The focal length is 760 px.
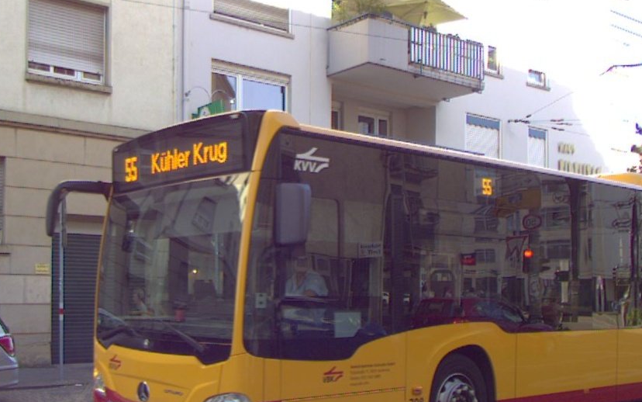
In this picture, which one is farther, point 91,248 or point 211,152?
point 91,248

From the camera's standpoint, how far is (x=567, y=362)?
8762mm

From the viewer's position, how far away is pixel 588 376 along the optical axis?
9.11 meters

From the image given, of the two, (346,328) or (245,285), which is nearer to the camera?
(346,328)

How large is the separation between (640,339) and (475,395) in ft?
11.0

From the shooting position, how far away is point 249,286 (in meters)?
7.14

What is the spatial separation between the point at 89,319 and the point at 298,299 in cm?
1041

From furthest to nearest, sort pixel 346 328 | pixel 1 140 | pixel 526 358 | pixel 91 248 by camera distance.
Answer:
pixel 91 248 > pixel 1 140 > pixel 526 358 > pixel 346 328

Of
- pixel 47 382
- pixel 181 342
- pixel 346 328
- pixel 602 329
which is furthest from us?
pixel 47 382

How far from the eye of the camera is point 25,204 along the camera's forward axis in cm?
1418

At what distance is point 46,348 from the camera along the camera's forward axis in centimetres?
1423

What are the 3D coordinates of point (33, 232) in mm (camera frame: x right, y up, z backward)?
(-5580, -563, -14248)

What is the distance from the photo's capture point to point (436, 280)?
7180 millimetres

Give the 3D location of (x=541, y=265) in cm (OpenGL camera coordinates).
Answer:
(310, -91, -1153)

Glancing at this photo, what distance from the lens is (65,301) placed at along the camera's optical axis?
14933mm

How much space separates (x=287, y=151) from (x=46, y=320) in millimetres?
9603

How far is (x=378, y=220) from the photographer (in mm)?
6669

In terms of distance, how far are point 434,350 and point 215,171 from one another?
2.58 m

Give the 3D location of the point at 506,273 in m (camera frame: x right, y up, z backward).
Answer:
(2.86, -1.12, -12.56)

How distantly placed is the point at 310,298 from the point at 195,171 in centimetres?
196

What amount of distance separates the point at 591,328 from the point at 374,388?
367 cm

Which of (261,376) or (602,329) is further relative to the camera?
(602,329)

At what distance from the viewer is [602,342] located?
9.26m
